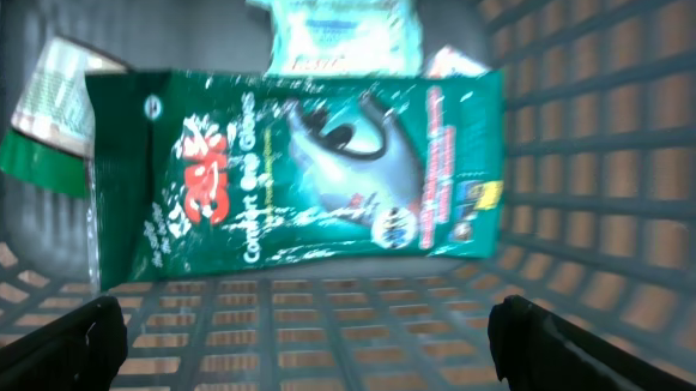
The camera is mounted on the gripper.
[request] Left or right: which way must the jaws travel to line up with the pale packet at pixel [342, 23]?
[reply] Right, I think.
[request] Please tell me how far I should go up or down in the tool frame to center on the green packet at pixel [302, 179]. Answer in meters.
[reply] The up/down move of the end effector in its own frame that lines it up with the green packet at pixel [302, 179] is 0.045 m down.
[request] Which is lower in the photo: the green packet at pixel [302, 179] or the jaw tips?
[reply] The jaw tips are lower in the photo.
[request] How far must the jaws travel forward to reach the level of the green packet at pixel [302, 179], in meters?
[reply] The green packet at pixel [302, 179] is 0.170 m ahead.
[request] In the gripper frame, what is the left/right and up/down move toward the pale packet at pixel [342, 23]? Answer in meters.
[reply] To center the pale packet at pixel [342, 23] on the tool axis, the gripper moves 0.020 m right and 0.050 m up.
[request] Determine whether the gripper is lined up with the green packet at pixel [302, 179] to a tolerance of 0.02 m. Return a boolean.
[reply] False
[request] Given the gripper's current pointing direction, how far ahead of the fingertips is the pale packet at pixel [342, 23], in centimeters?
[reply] 22.6 cm ahead.
